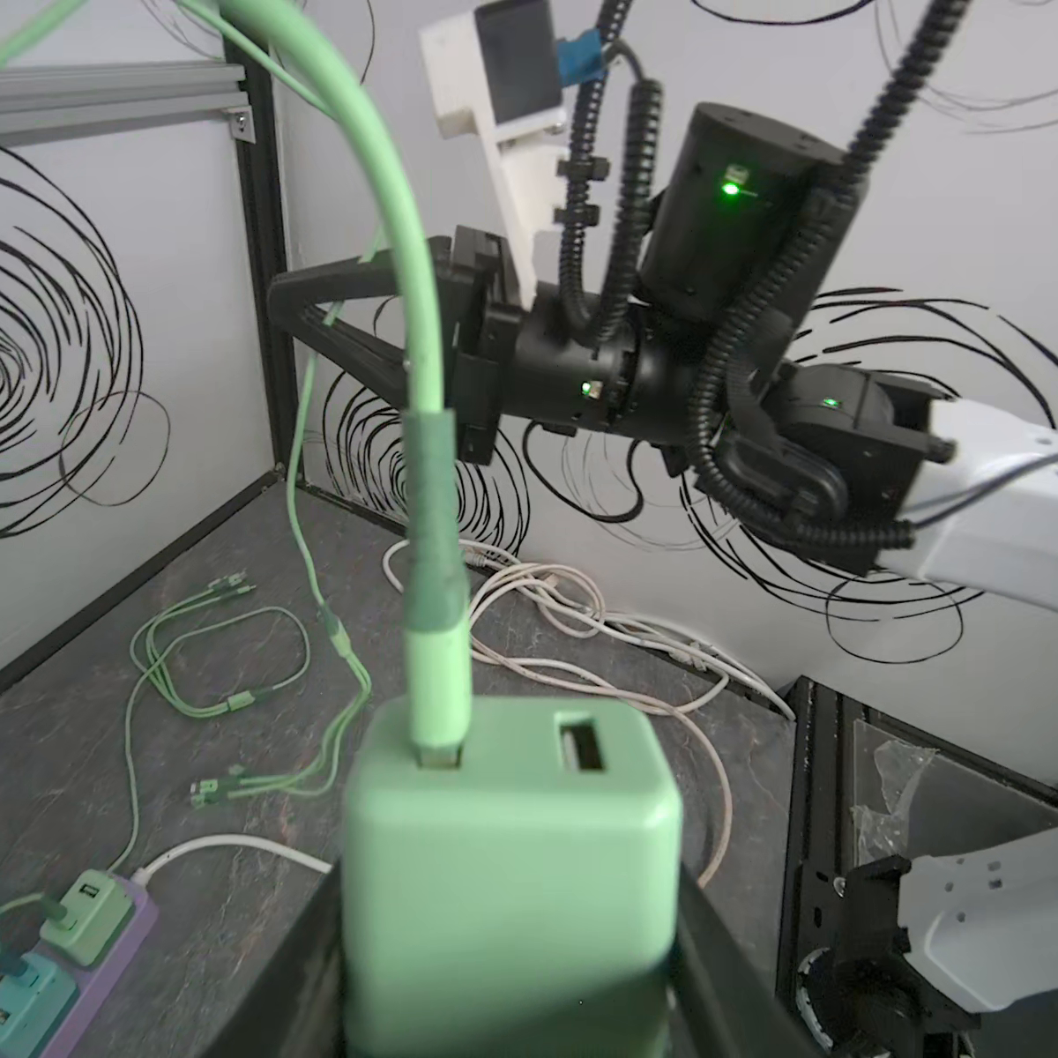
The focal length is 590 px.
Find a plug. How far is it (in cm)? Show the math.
Location: (94, 901)
Edges: (63, 897), (115, 935)
Apparent span = sqrt((115 - 63)^2 + (935 - 897)^2) = 64 px
Physical span ≈ 4.2 cm
Depth = focal length * physical span / apparent span = 590 * 4.2 / 64 = 38.7 cm
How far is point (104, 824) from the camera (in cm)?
47.8
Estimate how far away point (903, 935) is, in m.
0.371
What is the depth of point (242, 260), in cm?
66.9
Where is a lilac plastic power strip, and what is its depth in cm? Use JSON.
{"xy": [94, 979], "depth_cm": 38.9}
